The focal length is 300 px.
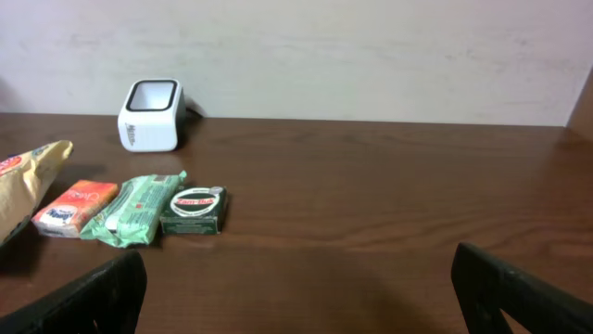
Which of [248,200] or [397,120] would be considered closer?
[248,200]

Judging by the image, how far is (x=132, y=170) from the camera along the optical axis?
0.44 metres

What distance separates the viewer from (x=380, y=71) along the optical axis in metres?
0.56

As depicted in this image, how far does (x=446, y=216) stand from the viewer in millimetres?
364

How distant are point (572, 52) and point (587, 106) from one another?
0.364ft

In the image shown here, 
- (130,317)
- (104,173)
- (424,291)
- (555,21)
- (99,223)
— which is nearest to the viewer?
(130,317)

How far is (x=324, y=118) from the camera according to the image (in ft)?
2.01

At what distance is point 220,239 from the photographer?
0.33 m

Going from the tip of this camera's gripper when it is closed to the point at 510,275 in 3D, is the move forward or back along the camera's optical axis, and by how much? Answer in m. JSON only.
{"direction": "back", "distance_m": 0.021}

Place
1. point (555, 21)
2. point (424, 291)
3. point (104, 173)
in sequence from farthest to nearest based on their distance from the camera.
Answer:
point (555, 21) > point (104, 173) > point (424, 291)

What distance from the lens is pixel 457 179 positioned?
1.430 feet

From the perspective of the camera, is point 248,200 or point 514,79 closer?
point 248,200

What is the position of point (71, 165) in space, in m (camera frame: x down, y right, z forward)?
(0.000, -0.337, 0.452)

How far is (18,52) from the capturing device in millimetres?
558

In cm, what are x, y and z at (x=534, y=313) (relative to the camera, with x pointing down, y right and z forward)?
(3.3, 5.3, 6.6)

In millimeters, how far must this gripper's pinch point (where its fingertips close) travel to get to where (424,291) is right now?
230

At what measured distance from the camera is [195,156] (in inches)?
18.89

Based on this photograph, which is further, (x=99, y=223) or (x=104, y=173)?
(x=104, y=173)

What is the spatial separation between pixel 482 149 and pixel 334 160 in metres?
0.27

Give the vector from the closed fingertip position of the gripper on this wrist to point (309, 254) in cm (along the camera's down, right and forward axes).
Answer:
(5.7, 1.6, 21.5)

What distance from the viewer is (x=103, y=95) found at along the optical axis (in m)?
0.60

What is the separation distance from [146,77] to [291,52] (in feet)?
0.93

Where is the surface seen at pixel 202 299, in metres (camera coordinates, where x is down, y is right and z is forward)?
(0.118, -0.081, 0.264)

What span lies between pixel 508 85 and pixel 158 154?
64.9 centimetres

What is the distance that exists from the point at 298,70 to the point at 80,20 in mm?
398

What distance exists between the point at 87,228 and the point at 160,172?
151 mm

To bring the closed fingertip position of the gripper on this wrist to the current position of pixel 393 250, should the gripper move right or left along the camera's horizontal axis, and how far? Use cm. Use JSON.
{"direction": "right", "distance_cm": 10.5}
